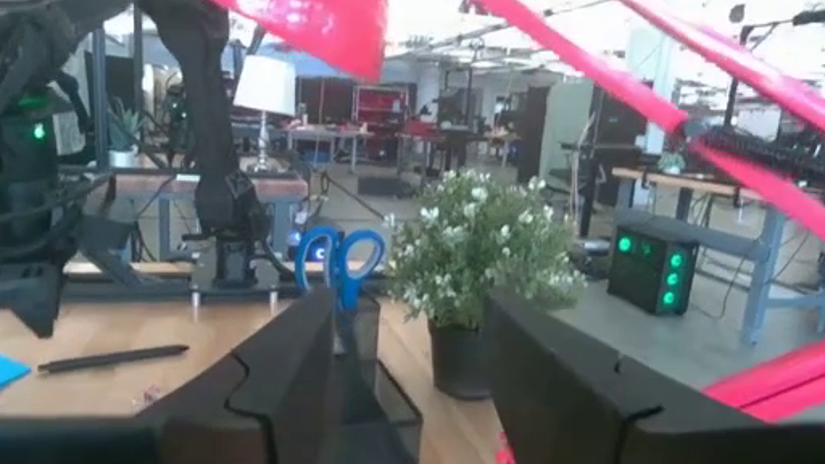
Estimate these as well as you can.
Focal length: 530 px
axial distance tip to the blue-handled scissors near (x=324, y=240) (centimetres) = 33
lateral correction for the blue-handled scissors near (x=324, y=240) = left
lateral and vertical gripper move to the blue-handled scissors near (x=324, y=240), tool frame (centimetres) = left: 5, then down: 11
